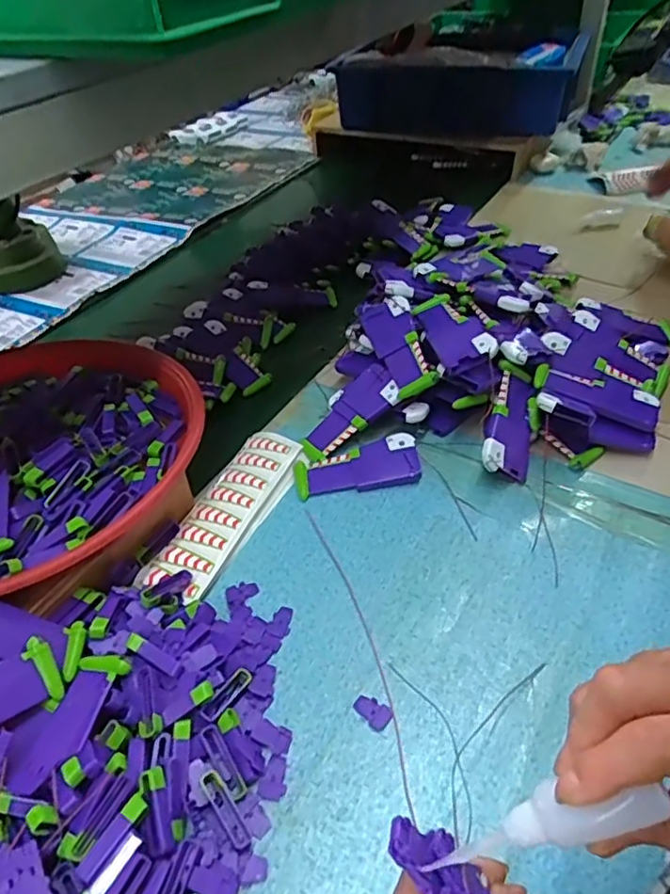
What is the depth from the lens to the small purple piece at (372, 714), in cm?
42.2
